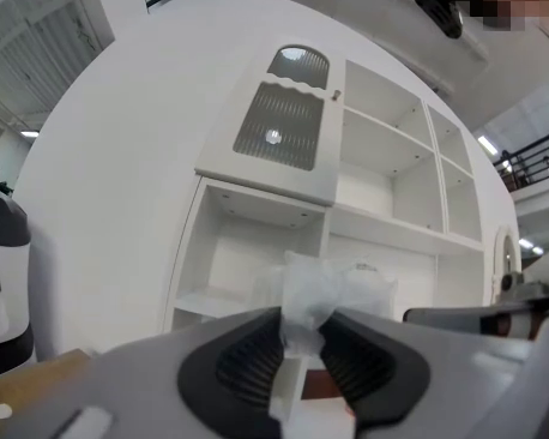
Pick the farther one: point column 215, row 101 or point column 325, row 136. Tell me briefly.
Point column 215, row 101, by depth.
checking depth order, point column 333, row 97 or point column 408, row 271 nearer the camera? Tell me briefly.
Point column 333, row 97 is nearer.
Judge whether point column 325, row 194 lies more than 200 millimeters away from the camera. Write 1 for yes and 0 for no.
1
I need to know: is point column 299, row 134 over 800 millimeters from the camera? Write 1 for yes and 0 for no.
0
Say the depth of point column 263, row 71. Tell me briefly.
436 millimeters from the camera.
How far is point column 333, row 97 from point column 408, row 271? Tell me briefly.
About 725 millimeters apart.
